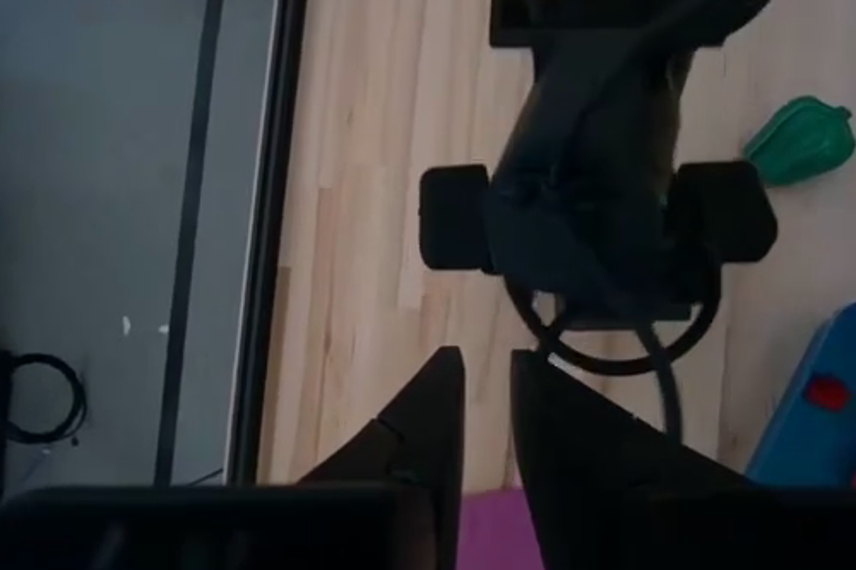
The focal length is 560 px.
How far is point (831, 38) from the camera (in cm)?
36.8
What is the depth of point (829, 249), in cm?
35.7
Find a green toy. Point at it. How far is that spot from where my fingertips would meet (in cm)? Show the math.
Where the fingertips would meet: at (486, 379), depth: about 11.0 cm
Green toy: at (805, 142), depth: about 33.6 cm
Ahead = object depth - fingertip depth = 33.6 - 11.0 = 22.6 cm
Right of the fingertips: about 21.6 cm
Down from the fingertips: about -10.4 cm
Distance = sqrt(ahead^2 + right^2 + down^2) = sqrt(22.6^2 + 21.6^2 + (-10.4)^2) = 32.9 cm
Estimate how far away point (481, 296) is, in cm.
44.9
